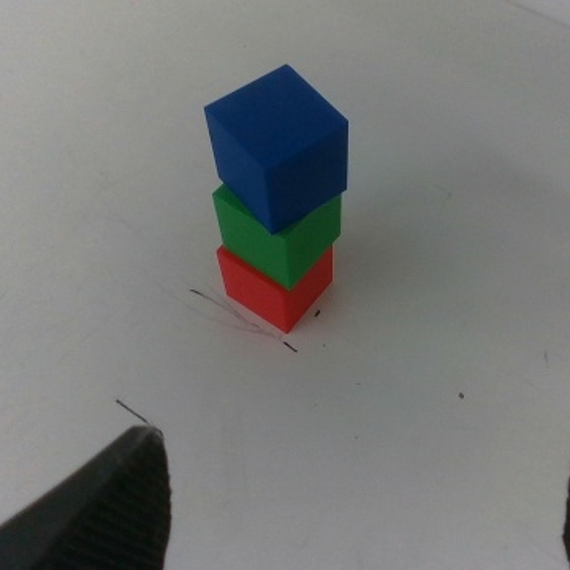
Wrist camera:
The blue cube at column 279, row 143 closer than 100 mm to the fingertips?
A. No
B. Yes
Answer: A
